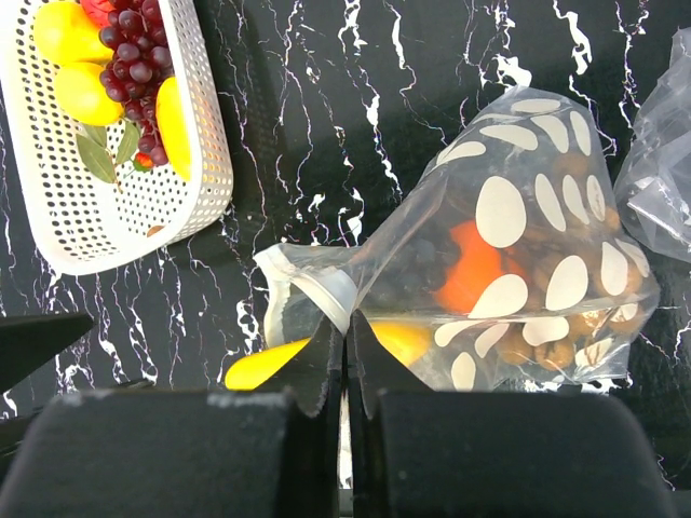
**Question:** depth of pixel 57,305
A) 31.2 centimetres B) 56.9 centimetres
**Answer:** B

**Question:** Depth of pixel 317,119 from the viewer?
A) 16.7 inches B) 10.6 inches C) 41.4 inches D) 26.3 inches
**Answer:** A

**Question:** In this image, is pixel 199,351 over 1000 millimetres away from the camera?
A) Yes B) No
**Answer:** B

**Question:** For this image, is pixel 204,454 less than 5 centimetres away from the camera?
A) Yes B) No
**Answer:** A

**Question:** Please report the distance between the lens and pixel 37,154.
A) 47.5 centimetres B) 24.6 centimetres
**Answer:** A

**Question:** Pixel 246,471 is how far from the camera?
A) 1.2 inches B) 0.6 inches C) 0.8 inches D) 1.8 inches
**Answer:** A

